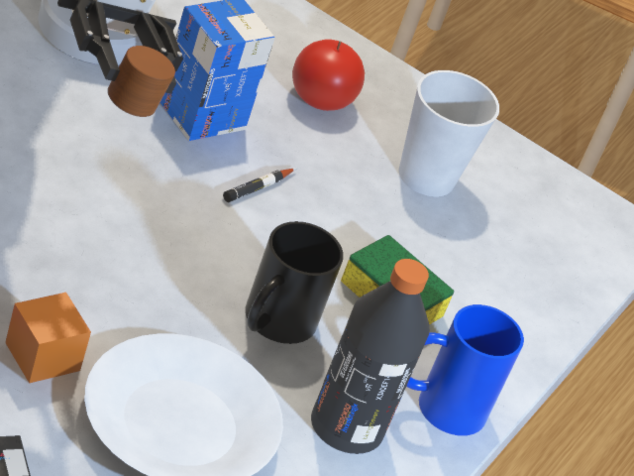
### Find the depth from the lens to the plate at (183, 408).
Around 1.80 m.

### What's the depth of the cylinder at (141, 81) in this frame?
Around 1.64 m.

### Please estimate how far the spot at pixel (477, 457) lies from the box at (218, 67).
Around 0.47 m.

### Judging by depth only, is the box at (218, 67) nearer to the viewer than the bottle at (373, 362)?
Nope.

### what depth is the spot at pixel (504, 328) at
Around 1.86 m.

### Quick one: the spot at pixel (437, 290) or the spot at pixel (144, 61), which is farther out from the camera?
The spot at pixel (437, 290).

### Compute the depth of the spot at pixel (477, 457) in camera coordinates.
Around 1.86 m.

